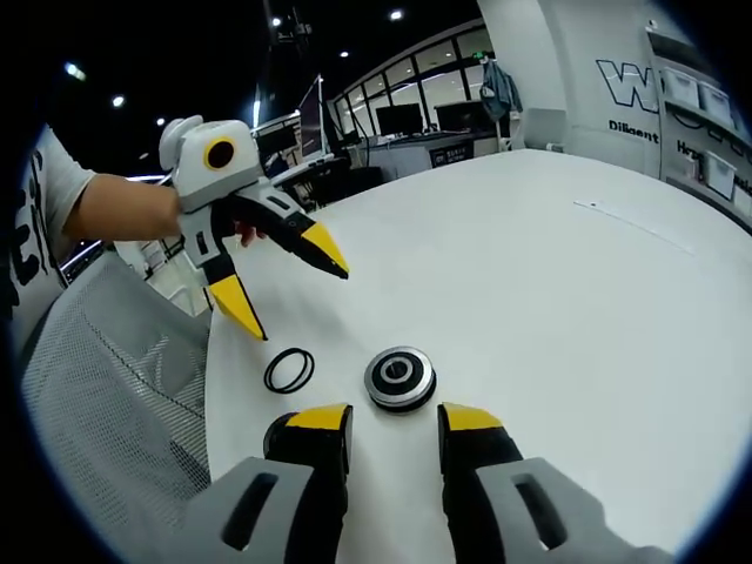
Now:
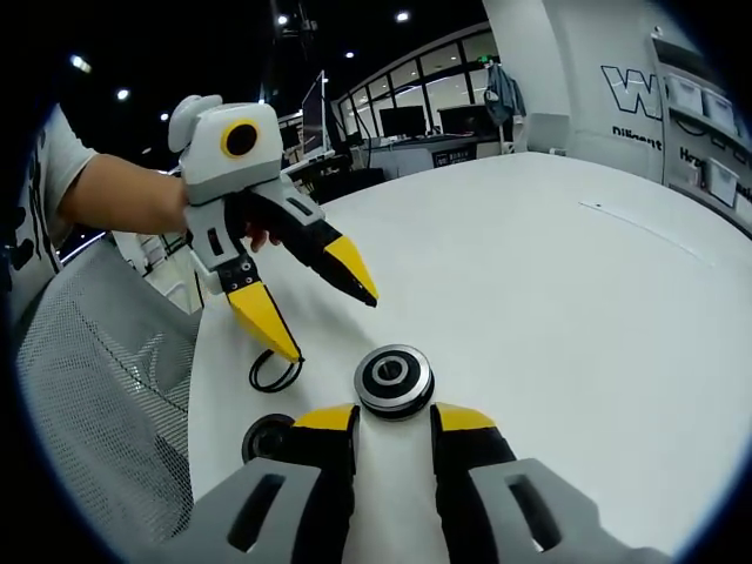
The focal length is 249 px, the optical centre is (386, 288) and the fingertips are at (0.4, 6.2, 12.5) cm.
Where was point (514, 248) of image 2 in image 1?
[509, 251]
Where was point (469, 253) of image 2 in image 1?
[466, 256]
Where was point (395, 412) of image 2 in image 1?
[401, 407]
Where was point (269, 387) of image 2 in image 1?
[284, 388]
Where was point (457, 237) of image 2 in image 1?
[455, 241]
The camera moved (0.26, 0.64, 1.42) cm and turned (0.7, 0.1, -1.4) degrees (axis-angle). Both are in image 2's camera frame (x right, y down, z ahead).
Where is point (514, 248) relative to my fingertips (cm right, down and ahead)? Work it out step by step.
Match in image 1: (509, 251)
Lens distortion: small
Without the rotation = (509, 251) rotated by (-0.7, -0.1, 1.4) degrees = (509, 257)
Disparity in y = 257 − 248 = 9 px, too small to triangulate
Depth by eye ≈ 23.3 cm
Right of the camera ≈ 13.2 cm
Down from the camera ≈ -4.2 cm
Offset = (right, down, depth) − fingertips = (13.2, -4.2, 23.3) − (0.4, 6.2, 12.5) = (12.8, -10.4, 10.8) cm
Between the fingers? no
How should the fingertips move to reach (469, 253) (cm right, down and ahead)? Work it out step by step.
Match in image 1: (466, 256)
Lens distortion: small
Without the rotation = (466, 256) rotated by (-0.7, -0.1, 1.4) degrees = (466, 261)
Disparity in y = 261 − 253 = 8 px, too small to triangulate
Depth by eye ≈ 24.4 cm
Right of the camera ≈ 8.5 cm
Down from the camera ≈ -3.6 cm
Offset = (right, down, depth) − fingertips = (8.5, -3.6, 24.4) − (0.4, 6.2, 12.5) = (8.1, -9.8, 11.9) cm
Between the fingers? no
